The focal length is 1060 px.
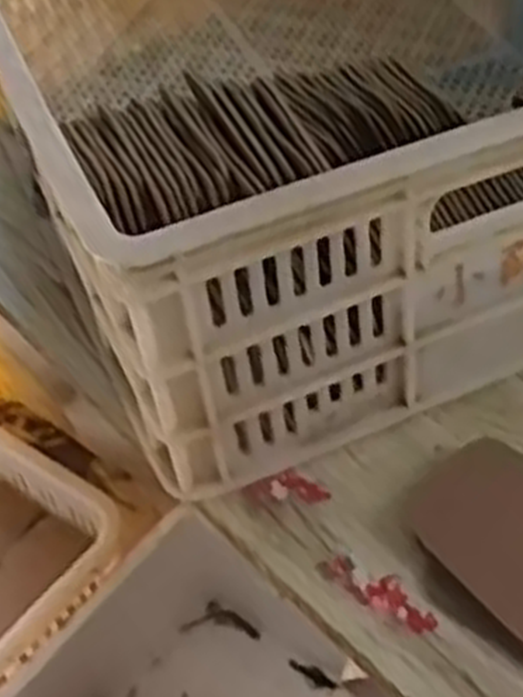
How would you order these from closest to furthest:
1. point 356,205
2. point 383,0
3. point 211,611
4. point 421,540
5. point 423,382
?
point 356,205 → point 421,540 → point 423,382 → point 383,0 → point 211,611

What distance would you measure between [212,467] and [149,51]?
1.609 feet

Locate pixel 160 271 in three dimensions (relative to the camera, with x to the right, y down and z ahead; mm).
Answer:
(-42, -33, 470)

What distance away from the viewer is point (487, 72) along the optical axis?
87.7 centimetres

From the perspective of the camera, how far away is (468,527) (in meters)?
0.537

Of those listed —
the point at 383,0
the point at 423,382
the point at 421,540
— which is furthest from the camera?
the point at 383,0

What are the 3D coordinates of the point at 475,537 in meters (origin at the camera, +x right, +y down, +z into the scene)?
(0.109, 0.097, 0.534)

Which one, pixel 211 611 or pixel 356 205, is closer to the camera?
pixel 356 205

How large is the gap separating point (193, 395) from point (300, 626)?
65.4cm

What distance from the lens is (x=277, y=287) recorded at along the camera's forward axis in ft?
1.693

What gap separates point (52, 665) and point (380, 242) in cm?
62.0

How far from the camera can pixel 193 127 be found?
1.732 ft

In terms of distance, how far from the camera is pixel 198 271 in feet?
1.571

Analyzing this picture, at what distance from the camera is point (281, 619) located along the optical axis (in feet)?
3.727

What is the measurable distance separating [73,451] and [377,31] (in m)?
0.708

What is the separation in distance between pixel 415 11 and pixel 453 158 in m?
0.515

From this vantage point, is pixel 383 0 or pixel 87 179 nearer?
pixel 87 179

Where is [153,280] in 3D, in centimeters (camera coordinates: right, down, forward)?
(-4.6, -2.9, 47.4)

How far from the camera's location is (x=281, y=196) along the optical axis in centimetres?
47.6

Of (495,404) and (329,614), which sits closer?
(329,614)

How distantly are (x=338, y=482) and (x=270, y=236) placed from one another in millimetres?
178

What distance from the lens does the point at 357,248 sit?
0.521 m

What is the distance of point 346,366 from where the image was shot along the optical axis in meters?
0.577
